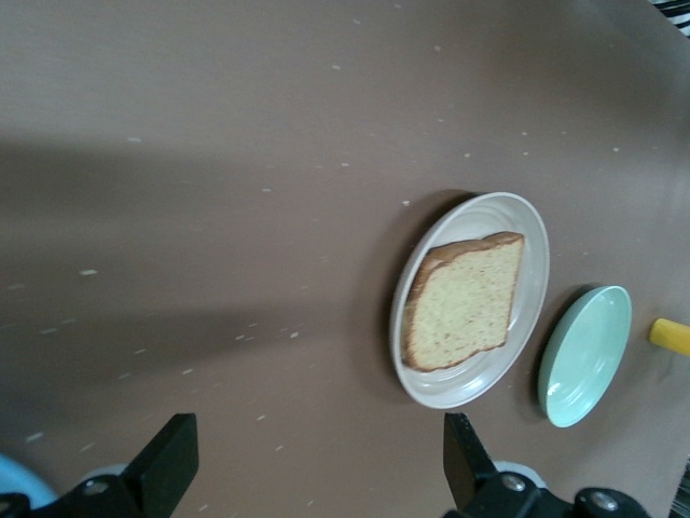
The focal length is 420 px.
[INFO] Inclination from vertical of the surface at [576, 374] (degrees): 88 degrees
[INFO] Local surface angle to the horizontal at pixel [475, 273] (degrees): 9 degrees
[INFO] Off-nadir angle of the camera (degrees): 38 degrees
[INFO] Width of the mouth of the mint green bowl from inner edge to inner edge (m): 0.188 m
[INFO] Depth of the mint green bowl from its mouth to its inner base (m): 0.018 m
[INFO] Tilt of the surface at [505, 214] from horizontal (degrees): 30 degrees
